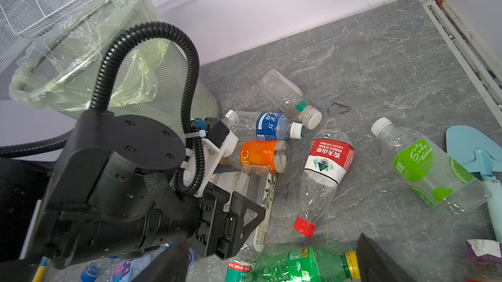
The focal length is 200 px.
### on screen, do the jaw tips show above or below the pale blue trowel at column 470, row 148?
Below.

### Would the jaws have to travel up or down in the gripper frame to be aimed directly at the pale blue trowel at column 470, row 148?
Down.

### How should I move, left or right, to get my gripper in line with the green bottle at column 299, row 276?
Right.

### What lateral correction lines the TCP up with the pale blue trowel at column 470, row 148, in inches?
11.6 in to the right.

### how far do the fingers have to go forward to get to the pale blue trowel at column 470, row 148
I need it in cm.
18.7 cm.

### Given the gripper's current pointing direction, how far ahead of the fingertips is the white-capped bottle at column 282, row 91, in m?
0.362 m.

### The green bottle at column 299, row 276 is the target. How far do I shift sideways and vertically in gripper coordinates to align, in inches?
1.5 in to the right / 7.1 in down.

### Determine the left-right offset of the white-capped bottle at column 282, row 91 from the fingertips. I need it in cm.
2.6 cm to the right.

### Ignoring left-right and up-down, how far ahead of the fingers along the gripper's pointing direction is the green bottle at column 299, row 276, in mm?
91 mm.

